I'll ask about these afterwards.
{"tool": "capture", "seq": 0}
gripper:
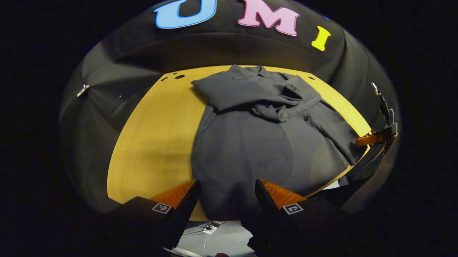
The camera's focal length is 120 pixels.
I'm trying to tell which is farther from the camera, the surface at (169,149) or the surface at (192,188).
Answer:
the surface at (169,149)
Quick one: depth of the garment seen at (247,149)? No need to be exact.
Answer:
approx. 214 mm
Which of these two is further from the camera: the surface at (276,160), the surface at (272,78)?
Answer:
the surface at (272,78)
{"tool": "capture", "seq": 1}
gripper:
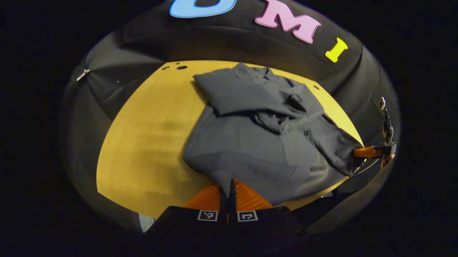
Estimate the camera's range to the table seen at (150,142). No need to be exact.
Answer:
approx. 207 mm
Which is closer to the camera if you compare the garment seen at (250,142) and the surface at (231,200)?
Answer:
the surface at (231,200)
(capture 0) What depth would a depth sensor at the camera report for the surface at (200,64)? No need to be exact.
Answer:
approx. 551 mm
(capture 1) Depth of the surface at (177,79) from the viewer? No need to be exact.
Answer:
approx. 377 mm
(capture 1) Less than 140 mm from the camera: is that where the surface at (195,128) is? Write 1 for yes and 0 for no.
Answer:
0
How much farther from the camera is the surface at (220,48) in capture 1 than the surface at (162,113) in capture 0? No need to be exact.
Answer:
138 mm
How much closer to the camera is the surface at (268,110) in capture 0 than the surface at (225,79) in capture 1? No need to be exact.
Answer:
88 mm
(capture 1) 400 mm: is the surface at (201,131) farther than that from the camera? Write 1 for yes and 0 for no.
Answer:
0
